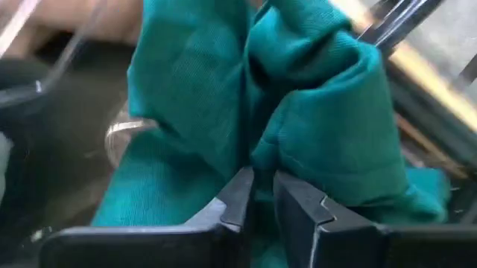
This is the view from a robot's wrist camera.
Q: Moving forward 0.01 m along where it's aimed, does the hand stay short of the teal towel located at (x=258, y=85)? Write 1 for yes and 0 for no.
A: 1
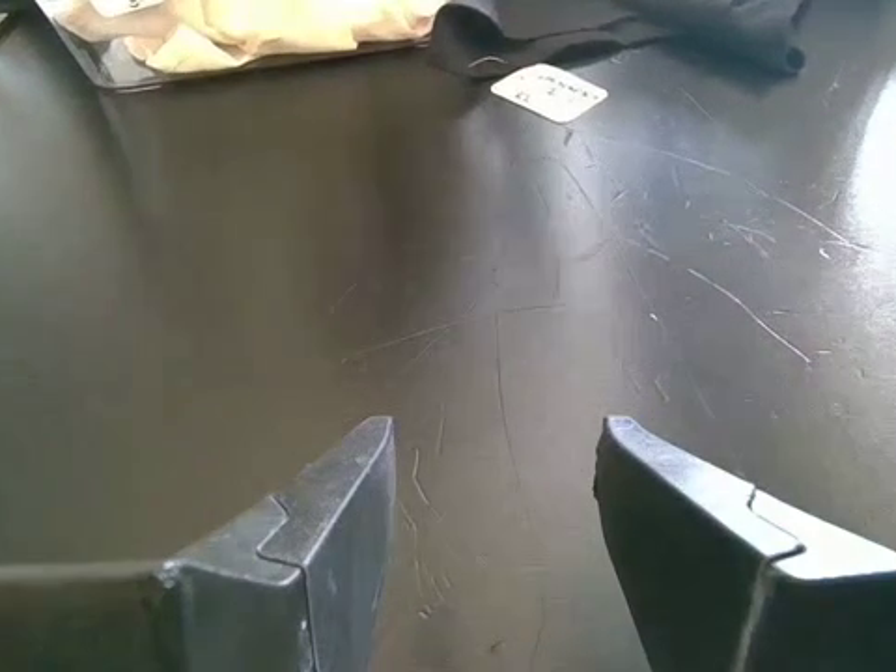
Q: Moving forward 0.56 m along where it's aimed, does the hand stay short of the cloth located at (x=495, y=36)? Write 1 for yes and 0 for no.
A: 0
